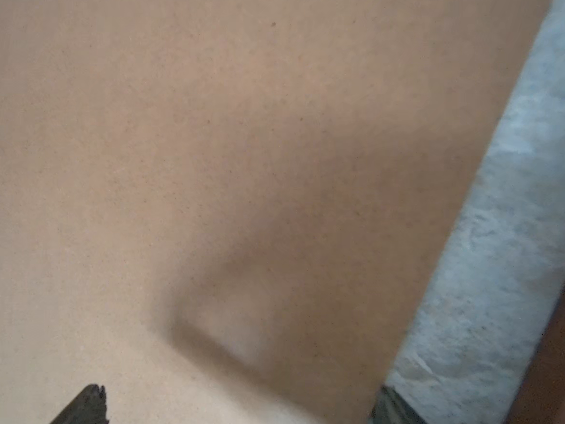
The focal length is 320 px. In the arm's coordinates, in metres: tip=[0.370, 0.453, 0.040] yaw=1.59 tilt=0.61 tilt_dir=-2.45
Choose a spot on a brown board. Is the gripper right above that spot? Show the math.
Brown board: pixel (146, 159)
Where the gripper would land: (261, 376)
Error right in the image: about -0.044 m
Error up in the image: about 0.072 m
Image right, in the arm's axes = (cos(yaw), sin(yaw)) = (cos(1.59), sin(1.59)) = (-0.019, 1.000)
Image up, in the arm's axes = (-sin(yaw), cos(yaw)) = (-1.000, -0.019)
Move = error right * image right + error up * image up = -0.044 * (-0.019, 1.000) + 0.072 * (-1.000, -0.019) = (-0.071, -0.045) m
Goal = tip + move = (0.370, 0.453) + (-0.071, -0.045) = (0.299, 0.408) m
Length of the move = sqrt((-0.071)^2 + (-0.045)^2) = 0.084 m
Lined up (within 0.02 m)? 0.084 >= 0.02, so no
